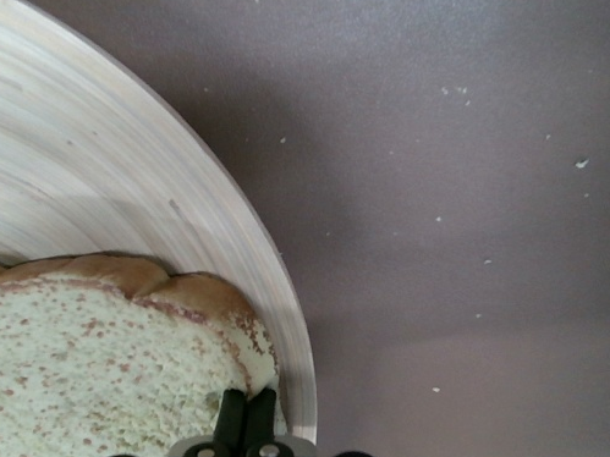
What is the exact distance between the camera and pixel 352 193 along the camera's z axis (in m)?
0.177

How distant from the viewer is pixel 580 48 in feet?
0.535

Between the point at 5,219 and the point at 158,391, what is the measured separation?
7.8cm

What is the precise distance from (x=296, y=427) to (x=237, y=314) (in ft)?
0.166

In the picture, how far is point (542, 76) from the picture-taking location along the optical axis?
166 mm

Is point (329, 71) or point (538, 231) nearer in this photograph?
point (329, 71)

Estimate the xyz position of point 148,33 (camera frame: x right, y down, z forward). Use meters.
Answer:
(-0.052, -0.065, 0.156)

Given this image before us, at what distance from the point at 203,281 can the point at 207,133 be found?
5.4 centimetres

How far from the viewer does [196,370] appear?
147 mm

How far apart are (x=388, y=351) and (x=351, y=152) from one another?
0.281 ft

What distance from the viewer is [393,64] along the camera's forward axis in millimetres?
162

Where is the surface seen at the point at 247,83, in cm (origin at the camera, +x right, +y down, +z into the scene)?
(-2.0, -5.0, 16.3)

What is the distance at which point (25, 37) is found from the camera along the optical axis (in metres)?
0.118

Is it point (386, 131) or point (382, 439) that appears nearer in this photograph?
point (386, 131)

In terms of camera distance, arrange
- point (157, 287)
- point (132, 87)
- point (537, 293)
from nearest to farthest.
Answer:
1. point (132, 87)
2. point (157, 287)
3. point (537, 293)

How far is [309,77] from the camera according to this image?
6.42 inches

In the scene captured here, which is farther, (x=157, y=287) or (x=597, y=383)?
(x=597, y=383)

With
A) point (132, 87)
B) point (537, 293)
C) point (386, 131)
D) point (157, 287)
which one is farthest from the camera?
point (537, 293)

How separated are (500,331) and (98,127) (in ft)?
0.558

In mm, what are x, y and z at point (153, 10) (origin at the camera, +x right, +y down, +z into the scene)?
(-50, -72, 154)

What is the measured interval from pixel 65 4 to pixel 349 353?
6.55 inches

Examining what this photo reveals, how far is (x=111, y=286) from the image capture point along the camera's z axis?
0.462 ft

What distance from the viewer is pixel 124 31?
15.6 cm
